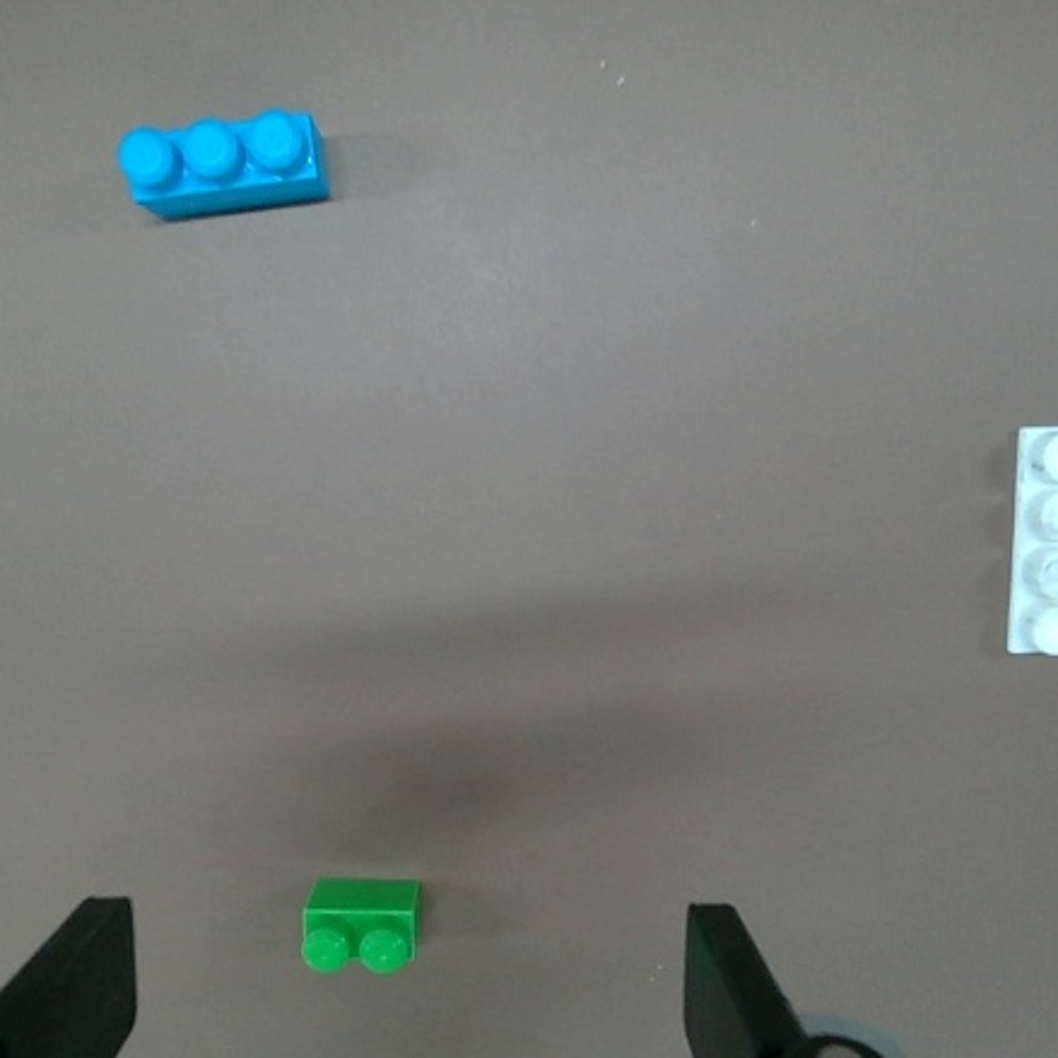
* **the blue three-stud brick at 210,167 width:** 4.6 cm
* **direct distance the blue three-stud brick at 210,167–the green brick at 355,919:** 40.1 cm
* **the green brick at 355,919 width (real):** 6.2 cm
